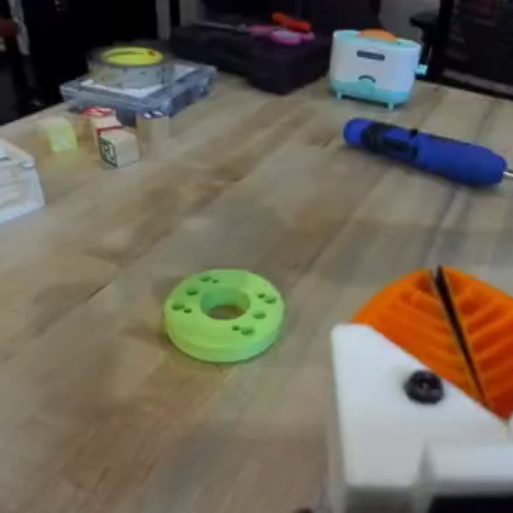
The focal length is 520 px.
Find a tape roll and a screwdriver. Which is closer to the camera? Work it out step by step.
Tape roll: at (126, 66), depth: about 67.9 cm
Screwdriver: at (465, 163), depth: about 60.4 cm
Depths: 60.4 < 67.9
Answer: screwdriver
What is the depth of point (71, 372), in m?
0.351
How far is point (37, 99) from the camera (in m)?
2.537
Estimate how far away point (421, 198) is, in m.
0.590
